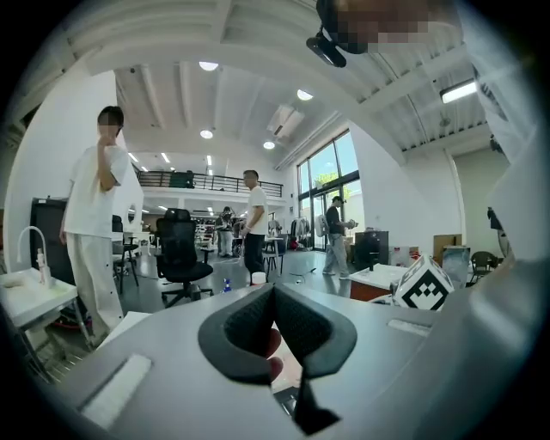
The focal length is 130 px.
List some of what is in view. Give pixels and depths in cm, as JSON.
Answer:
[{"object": "office chair", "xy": [180, 254], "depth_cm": 136.6}]

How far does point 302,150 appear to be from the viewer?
548.8 centimetres

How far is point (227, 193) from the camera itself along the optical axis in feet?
19.395

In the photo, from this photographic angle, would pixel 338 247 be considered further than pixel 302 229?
No

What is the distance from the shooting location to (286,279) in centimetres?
218.5

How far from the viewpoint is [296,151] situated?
18.324 ft

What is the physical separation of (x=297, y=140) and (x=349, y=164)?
2.680 meters

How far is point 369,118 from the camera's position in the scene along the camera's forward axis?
129.5 cm

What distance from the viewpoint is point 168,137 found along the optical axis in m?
4.653

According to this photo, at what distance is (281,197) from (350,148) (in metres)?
4.327

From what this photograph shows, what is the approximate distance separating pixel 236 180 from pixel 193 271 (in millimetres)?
5876

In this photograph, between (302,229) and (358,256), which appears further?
(302,229)

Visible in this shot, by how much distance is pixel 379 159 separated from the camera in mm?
2672

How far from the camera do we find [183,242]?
1.424 m

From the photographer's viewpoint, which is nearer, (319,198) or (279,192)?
(319,198)

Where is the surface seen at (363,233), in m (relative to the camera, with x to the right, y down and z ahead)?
(1.824, 0.281, 2.314)

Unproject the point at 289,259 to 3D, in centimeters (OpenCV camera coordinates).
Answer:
(47.5, 121.8, 386.9)

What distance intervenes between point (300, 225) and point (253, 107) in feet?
17.267
